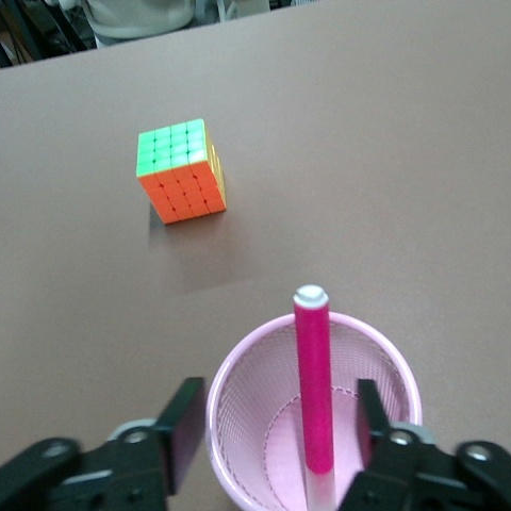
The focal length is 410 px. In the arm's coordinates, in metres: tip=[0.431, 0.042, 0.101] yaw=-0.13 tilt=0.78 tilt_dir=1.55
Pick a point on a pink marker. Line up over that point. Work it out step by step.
Pink marker: pixel (312, 383)
Spot straight below the gripper: (300, 454)
Gap right in the image ≈ 0.011 m
Gap up in the image ≈ 0.021 m
Image right, in the arm's axes = (cos(yaw), sin(yaw)) = (cos(-0.13), sin(-0.13)) = (0.992, -0.130)
Image up, in the arm's axes = (-sin(yaw), cos(yaw)) = (0.130, 0.992)
Move = gap right × image right + gap up × image up = 0.011 × (0.992, -0.130) + 0.021 × (0.130, 0.992) = (0.014, 0.019) m
Goal = tip + move = (0.431, 0.042) + (0.014, 0.019) = (0.445, 0.061) m
Distance to move = √(0.014² + 0.019²) = 0.024 m
Lined up to begin with (within 0.02 m)? 0.024 ≥ 0.02, so no
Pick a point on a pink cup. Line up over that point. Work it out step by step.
Pink cup: pixel (278, 447)
Spot straight below the gripper: (300, 454)
Gap right in the image ≈ -0.018 m
Gap up in the image ≈ 0.014 m
Image right, in the arm's axes = (cos(yaw), sin(yaw)) = (cos(-0.13), sin(-0.13)) = (0.992, -0.130)
Image up, in the arm's axes = (-sin(yaw), cos(yaw)) = (0.130, 0.992)
Move = gap right × image right + gap up × image up = -0.018 × (0.992, -0.130) + 0.014 × (0.130, 0.992) = (-0.016, 0.016) m
Goal = tip + move = (0.431, 0.042) + (-0.016, 0.016) = (0.415, 0.058) m
Distance to move = √((-0.016)² + 0.016²) = 0.023 m
Lined up to begin with (within 0.02 m)? 0.023 ≥ 0.02, so no
